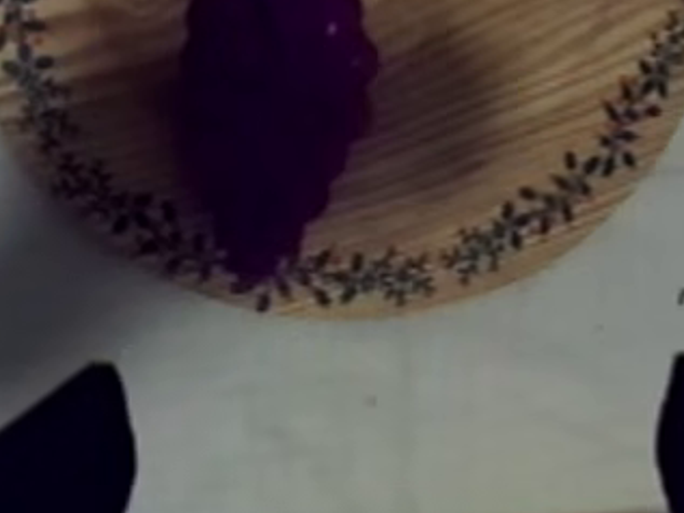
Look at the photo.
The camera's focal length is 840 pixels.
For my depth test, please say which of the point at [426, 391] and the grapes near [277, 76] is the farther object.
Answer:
The point at [426, 391]
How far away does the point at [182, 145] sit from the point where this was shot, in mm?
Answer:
290 millimetres
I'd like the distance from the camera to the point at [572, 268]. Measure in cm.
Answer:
33.7 centimetres
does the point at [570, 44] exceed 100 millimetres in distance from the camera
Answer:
Yes
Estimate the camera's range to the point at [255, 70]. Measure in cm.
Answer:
25.3 centimetres
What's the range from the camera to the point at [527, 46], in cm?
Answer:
30.8 centimetres
